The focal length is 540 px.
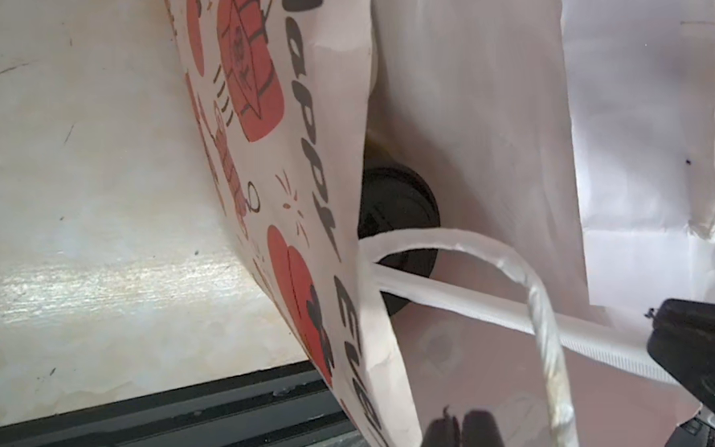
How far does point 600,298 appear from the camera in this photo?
9.14 inches

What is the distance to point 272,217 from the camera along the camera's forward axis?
18.9 cm

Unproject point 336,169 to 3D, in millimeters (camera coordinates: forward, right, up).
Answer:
(118, -4, 11)

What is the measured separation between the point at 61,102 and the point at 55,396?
15.8 cm

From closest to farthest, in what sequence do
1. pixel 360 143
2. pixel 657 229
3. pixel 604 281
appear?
pixel 360 143, pixel 657 229, pixel 604 281

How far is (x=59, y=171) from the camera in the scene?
0.323m

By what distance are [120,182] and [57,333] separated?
8.5 centimetres

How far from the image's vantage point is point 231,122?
20.0 centimetres

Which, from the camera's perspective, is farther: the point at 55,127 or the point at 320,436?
the point at 320,436

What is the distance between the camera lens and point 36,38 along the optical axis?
29.9 cm

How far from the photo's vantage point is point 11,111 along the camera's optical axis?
0.305 metres

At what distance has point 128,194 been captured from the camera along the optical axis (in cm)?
34.2

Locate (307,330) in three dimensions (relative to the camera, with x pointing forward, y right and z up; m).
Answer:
(0.199, -0.015, -0.033)

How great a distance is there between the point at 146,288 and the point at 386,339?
26.8 centimetres

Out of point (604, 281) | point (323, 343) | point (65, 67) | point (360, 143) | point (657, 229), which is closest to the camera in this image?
point (360, 143)

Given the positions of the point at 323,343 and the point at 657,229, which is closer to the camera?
the point at 323,343

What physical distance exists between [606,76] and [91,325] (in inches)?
12.29

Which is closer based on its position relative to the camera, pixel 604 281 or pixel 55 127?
pixel 604 281

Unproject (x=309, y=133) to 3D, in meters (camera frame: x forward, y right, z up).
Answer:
(0.124, -0.010, 0.020)

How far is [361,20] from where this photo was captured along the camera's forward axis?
10.7 cm

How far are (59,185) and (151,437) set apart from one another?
0.533ft

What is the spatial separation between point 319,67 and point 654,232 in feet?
0.532

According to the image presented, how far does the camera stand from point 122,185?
33.8 cm
